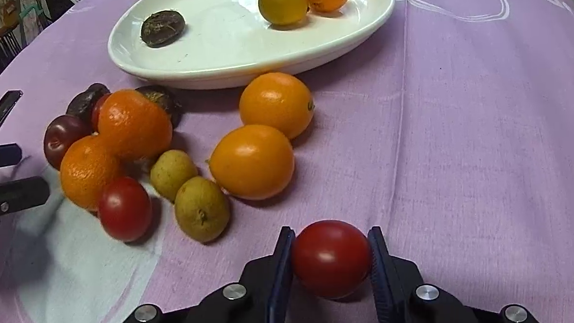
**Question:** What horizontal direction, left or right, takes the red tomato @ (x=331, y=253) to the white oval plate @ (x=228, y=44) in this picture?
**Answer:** left

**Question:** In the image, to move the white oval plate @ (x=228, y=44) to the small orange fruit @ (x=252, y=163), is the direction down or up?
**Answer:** down

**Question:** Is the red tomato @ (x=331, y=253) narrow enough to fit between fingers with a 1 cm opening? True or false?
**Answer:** false

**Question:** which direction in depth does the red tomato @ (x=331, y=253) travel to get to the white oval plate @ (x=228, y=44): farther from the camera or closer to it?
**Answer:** farther

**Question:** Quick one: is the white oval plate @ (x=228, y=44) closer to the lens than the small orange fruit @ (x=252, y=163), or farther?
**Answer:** farther

